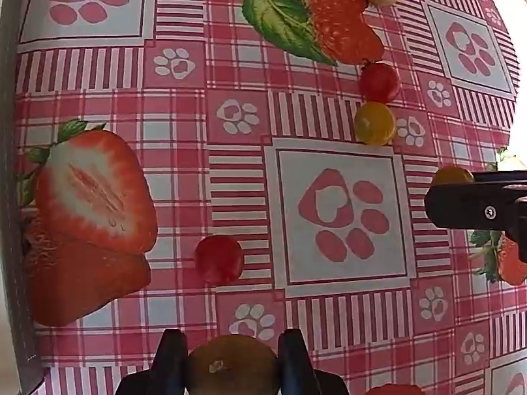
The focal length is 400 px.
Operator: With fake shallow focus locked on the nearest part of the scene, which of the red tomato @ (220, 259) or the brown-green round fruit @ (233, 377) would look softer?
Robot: the red tomato
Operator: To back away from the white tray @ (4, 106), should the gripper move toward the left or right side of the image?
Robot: right
